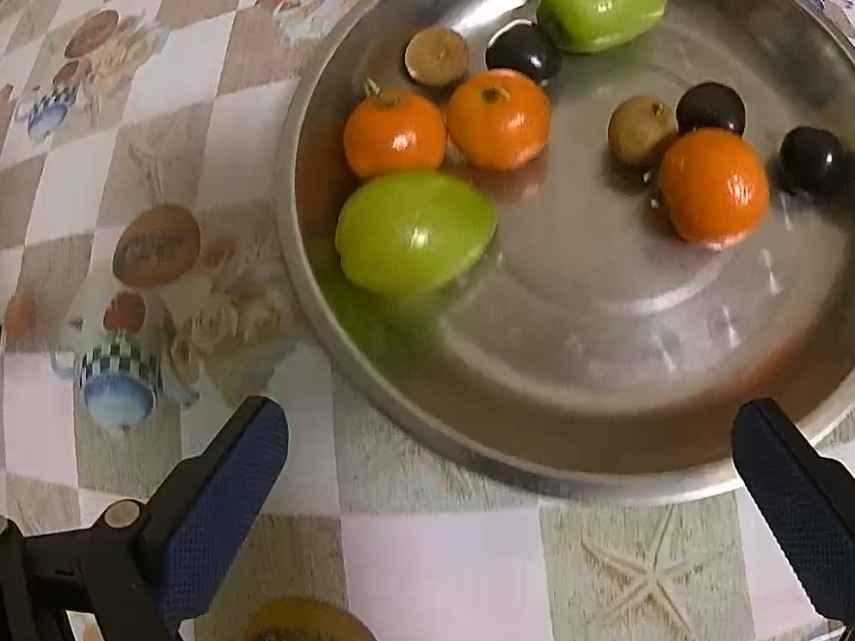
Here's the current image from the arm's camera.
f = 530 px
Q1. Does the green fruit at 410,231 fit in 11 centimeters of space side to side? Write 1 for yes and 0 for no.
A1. 1

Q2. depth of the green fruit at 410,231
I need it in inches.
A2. 6.0 inches.

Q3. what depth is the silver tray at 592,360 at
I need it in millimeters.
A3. 170 millimeters.

